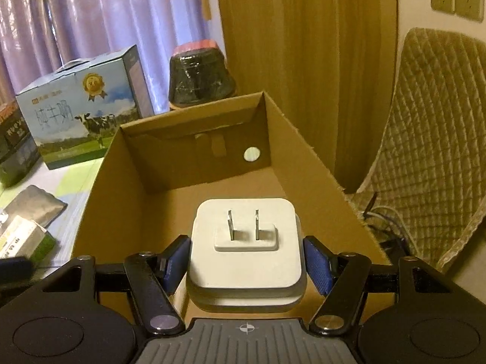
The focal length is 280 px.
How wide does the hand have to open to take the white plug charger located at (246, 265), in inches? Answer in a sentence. The real-world width of the white plug charger located at (246, 265) is close to 1.9 in.
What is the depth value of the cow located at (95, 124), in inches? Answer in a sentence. The cow located at (95, 124) is at a depth of 20.2 in.
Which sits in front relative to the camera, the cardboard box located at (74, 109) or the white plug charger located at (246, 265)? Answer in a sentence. Comparing how far the cardboard box located at (74, 109) and the white plug charger located at (246, 265) are from the camera, the nearer is the white plug charger.
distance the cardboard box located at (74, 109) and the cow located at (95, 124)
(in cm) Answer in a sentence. Taking depth into account, the cardboard box located at (74, 109) and the cow located at (95, 124) are 5.6 cm apart.
